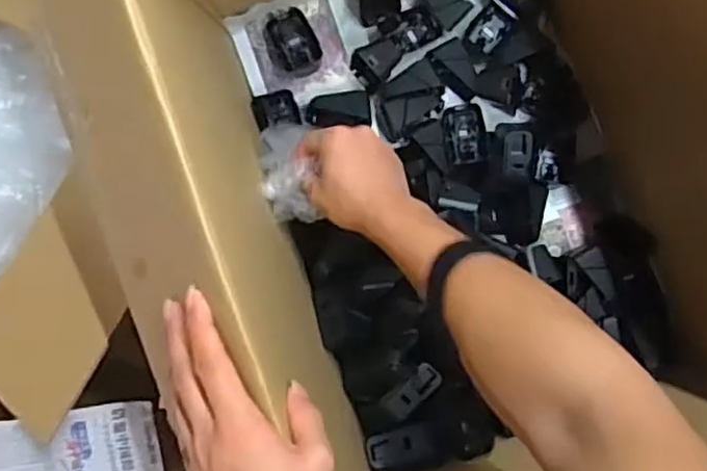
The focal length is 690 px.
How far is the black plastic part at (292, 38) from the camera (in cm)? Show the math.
Edges: (280, 10), (304, 77)
True size ≈ 8.0 cm
Size in pixels = sqrt((304 - 280)^2 + (77 - 10)^2) = 71 px
Depth = focal length * true size / size in pixels = 690 * 8.0 / 71 = 77.7 cm
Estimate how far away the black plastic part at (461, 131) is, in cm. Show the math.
Edges: (464, 103), (464, 166)
True size ≈ 7.5 cm
Size in pixels = 166 - 103 = 63 px
Depth = focal length * true size / size in pixels = 690 * 7.5 / 63 = 82.1 cm
